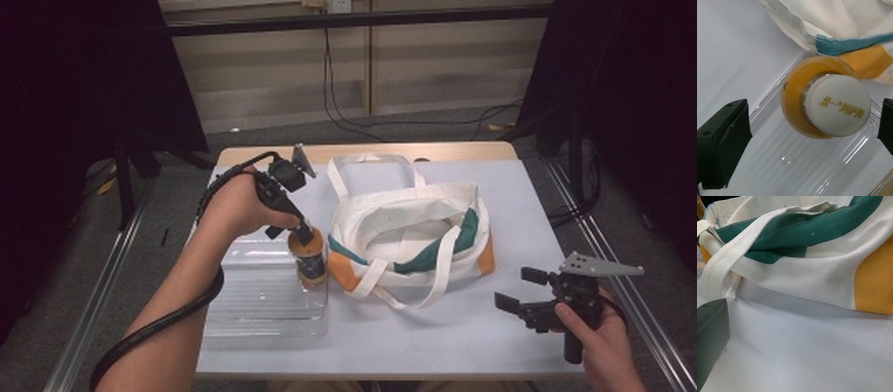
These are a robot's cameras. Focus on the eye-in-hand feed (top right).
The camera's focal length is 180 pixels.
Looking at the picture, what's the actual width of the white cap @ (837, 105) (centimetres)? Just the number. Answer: 3.2
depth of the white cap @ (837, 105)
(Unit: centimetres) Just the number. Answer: 8.3
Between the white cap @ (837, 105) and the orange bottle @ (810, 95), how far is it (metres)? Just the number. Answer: 0.013
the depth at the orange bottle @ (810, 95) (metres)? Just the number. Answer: 0.085
